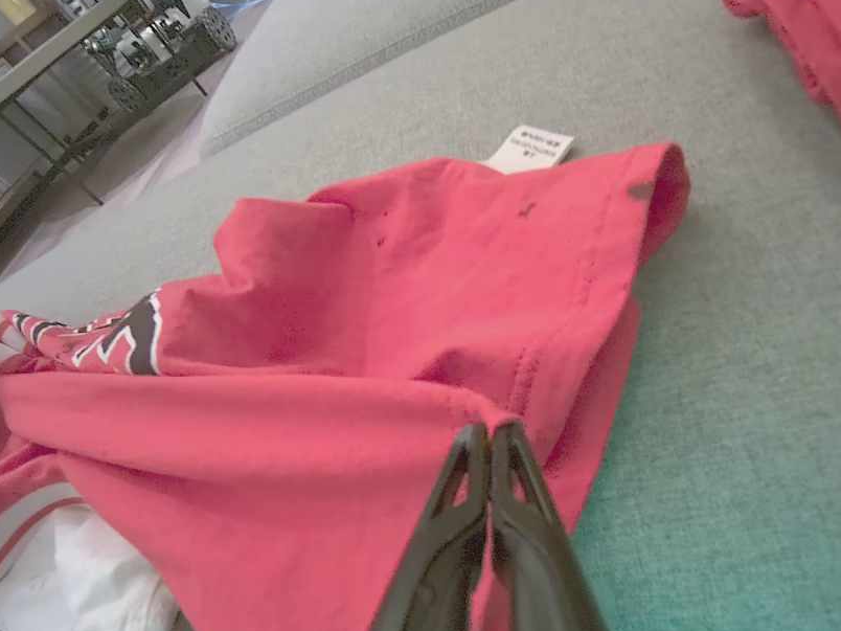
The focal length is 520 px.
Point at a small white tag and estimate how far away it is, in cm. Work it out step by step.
Position in the image: (535, 149)
Endpoints: (495, 152), (573, 139)
Size in pixels = √((573 − 495)² + (152 − 139)²) = 79 px
True size ≈ 3.2 cm
Depth = focal length × true size / size in pixels = 520 × 3.2 / 79 = 21.1 cm
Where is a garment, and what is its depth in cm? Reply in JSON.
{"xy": [246, 412], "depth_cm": 14.3}
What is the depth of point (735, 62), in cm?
19.6
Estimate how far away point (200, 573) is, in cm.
14.0
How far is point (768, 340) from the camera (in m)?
0.134
